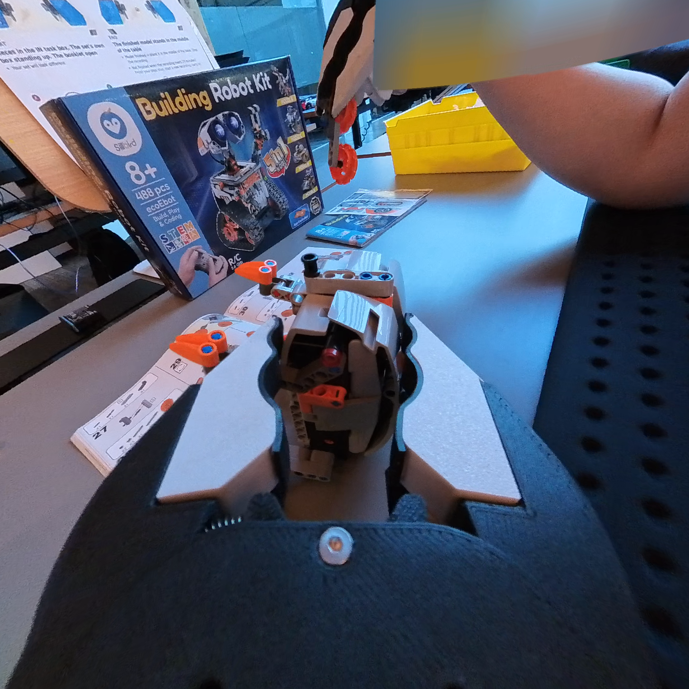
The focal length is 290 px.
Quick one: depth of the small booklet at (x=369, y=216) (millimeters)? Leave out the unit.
498
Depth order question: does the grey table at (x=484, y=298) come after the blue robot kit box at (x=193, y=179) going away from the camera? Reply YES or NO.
NO
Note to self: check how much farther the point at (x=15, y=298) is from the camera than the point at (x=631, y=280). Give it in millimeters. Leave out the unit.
1099
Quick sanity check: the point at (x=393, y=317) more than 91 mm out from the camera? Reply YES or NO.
YES
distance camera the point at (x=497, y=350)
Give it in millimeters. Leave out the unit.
236
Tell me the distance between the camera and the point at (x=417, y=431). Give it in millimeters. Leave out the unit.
75
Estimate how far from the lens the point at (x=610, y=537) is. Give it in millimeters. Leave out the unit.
124
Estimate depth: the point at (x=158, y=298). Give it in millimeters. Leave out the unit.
440
